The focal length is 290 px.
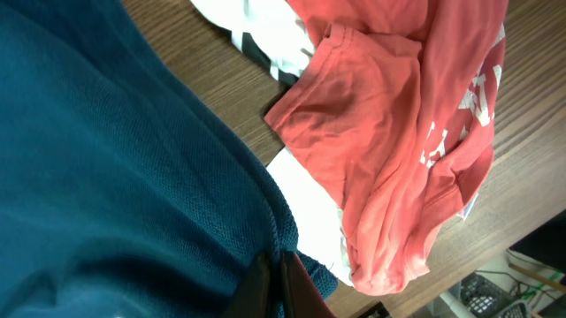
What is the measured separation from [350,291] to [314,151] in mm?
193

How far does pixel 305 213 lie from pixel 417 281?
0.199 meters

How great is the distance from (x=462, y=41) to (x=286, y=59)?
0.127 metres

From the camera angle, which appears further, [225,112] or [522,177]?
[522,177]

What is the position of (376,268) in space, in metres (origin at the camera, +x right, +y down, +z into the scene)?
(0.099, 0.114, 0.294)

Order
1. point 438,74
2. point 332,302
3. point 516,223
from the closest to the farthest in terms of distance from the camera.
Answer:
point 438,74, point 332,302, point 516,223

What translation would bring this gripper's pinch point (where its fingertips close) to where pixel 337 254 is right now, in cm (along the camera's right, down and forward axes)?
(6.0, 6.6, 20.4)

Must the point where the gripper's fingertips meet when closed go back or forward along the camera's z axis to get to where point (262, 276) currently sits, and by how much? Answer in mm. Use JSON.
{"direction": "back", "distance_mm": 23}

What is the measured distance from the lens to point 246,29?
18.7cm

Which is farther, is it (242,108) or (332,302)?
(332,302)

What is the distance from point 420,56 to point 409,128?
0.168 feet

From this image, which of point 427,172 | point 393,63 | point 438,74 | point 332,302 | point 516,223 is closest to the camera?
point 393,63

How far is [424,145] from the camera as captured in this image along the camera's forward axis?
0.228 metres

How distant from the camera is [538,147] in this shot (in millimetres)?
321

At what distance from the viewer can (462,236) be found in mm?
344

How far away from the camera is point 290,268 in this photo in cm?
7.6

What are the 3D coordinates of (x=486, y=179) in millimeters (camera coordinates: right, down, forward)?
(232, 24, 319)

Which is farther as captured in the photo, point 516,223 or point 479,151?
point 516,223

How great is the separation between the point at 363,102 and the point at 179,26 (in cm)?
13.7

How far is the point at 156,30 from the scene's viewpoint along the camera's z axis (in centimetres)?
19.3

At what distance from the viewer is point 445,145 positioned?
0.832 ft

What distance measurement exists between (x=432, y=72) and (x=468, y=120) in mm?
62

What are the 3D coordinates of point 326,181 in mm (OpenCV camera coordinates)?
(40, 20, 250)

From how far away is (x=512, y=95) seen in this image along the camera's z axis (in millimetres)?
286

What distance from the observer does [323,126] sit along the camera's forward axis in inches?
8.71

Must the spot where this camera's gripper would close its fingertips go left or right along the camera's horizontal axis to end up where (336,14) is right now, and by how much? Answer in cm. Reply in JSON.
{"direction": "right", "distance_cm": 3.5}

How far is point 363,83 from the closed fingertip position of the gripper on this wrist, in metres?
0.144
